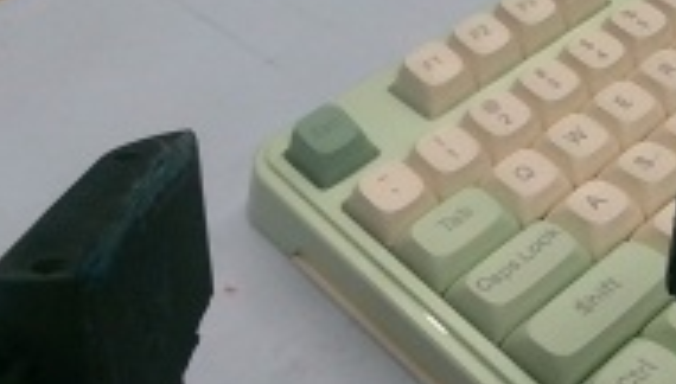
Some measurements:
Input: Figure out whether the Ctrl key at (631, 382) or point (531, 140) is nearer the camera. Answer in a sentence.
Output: The Ctrl key at (631, 382) is closer.
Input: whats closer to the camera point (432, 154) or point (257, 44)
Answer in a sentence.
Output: Point (432, 154) is the nearer one.
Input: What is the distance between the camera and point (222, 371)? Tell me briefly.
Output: 0.204 m or so.
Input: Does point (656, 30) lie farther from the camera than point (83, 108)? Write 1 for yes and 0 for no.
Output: 0
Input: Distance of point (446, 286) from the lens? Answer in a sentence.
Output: Its depth is about 0.177 m.
